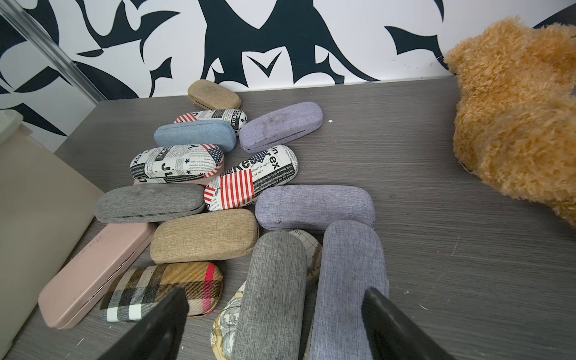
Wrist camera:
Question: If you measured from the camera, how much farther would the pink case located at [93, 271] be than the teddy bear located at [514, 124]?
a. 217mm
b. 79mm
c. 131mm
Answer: c

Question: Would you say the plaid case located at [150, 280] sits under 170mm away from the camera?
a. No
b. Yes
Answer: a

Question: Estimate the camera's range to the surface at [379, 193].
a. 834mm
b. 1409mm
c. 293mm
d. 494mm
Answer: c

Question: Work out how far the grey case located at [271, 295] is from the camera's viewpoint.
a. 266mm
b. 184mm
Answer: b

